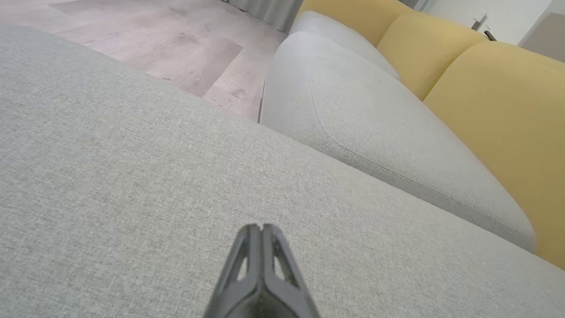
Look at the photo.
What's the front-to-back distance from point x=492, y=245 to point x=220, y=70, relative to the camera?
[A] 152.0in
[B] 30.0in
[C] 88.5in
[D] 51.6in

[D]

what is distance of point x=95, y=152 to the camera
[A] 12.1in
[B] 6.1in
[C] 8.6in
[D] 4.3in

[C]

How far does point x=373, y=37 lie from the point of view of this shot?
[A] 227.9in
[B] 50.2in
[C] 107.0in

[C]

